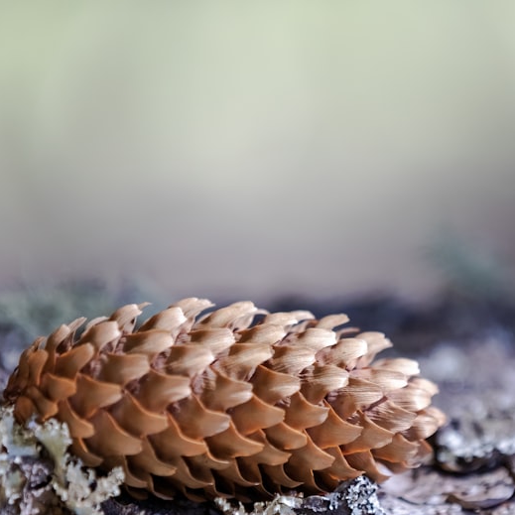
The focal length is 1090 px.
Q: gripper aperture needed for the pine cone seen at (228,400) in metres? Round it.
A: 0.03
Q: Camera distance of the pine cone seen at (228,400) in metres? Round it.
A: 0.19
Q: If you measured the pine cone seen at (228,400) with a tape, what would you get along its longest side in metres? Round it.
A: 0.08
